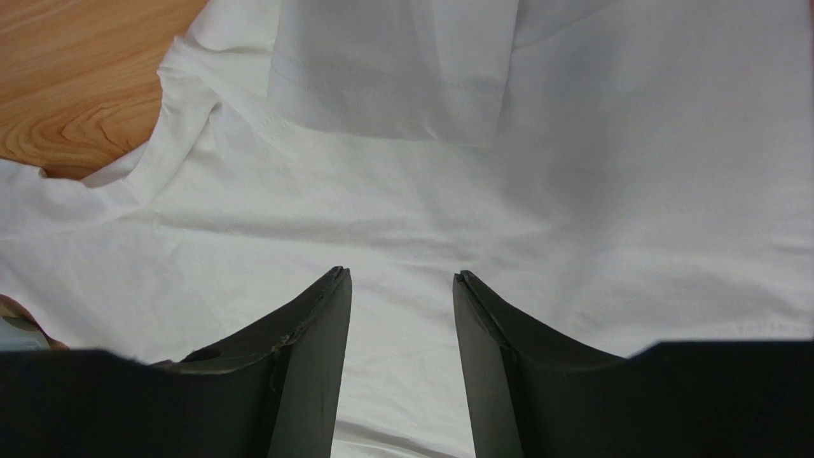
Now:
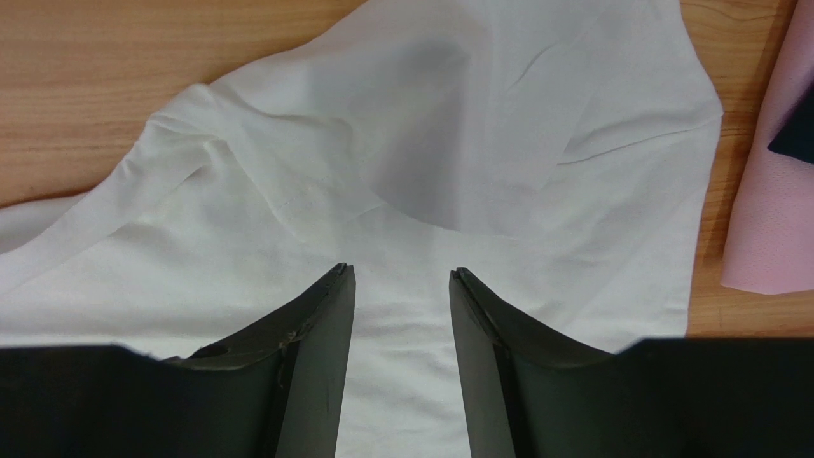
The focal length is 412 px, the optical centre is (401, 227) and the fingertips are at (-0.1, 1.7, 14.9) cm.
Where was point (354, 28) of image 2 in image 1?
out of view
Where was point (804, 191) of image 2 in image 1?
out of view
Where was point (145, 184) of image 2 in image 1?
[184, 120]
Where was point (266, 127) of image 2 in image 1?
[218, 62]
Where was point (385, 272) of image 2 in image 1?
[377, 185]
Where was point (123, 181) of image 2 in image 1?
[168, 119]
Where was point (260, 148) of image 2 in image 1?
[224, 80]
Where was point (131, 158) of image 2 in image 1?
[166, 102]
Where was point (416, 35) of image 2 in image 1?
out of view
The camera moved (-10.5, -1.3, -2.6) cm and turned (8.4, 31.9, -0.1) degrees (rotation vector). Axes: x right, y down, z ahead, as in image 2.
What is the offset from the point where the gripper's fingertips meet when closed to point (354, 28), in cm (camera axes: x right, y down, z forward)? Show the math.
Match in image 1: out of view, so can't triangulate
Estimated depth ≈ 13.7 cm
Right of the camera = (x − centre x) × depth / focal length = (354 − 401) × 13.7 / 412 = -1.6 cm
Down from the camera = (y − centre y) × depth / focal length = (28 − 227) × 13.7 / 412 = -6.6 cm
From the fingertips = (right, down, depth) − fingertips = (-1.6, -6.6, 13.7) − (-0.1, 1.7, 14.9) = (-1.5, -8.3, -1.2) cm
Would closing now pinch that exact spot? no
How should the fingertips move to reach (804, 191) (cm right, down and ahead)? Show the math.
Match in image 1: out of view, so can't triangulate
Estimated depth ≈ 16.5 cm
Right of the camera ≈ 16.4 cm
Down from the camera ≈ -1.5 cm
From the fingertips = (right, down, depth) − fingertips = (16.4, -1.5, 16.5) − (-0.1, 1.7, 14.9) = (16.5, -3.2, 1.6) cm
Would closing now pinch that exact spot? no
